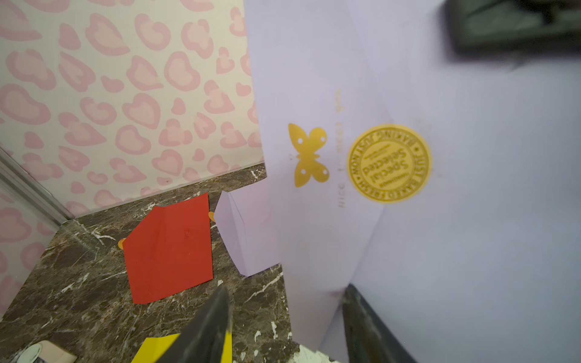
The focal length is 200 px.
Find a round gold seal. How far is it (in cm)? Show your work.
Location: (389, 163)
Endpoints: (389, 125), (389, 203)
Size in the image = 203 - 125 = 78 px
Real size ≈ 2.4 cm
Distance from the camera = focal length * real size / size in the image = 200 * 2.4 / 78 = 6.2 cm
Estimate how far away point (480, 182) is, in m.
0.058
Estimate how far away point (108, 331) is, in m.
0.312
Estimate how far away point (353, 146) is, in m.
0.069
